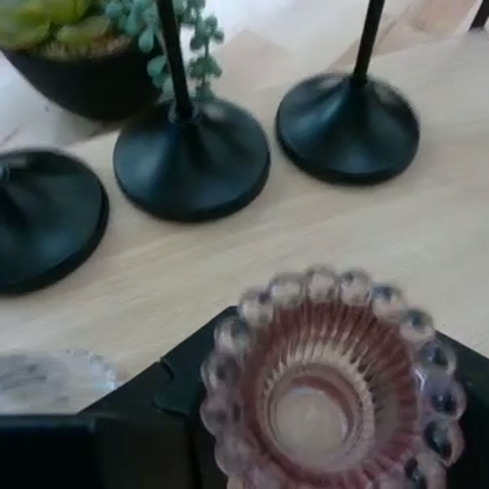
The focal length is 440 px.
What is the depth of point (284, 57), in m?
0.316
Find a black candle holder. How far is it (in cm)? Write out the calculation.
Pixel: (345, 120)
Endpoints: (276, 119), (390, 87)
Size in the image = sqrt((390 - 276)^2 + (119 - 87)^2) = 118 px
Physical size ≈ 5.5 cm
Depth = focal length * physical size / size in the image = 440 * 5.5 / 118 = 20.5 cm
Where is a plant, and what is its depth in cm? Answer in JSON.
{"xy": [56, 27], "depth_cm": 21.3}
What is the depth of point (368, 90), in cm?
19.5
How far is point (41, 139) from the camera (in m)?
0.266
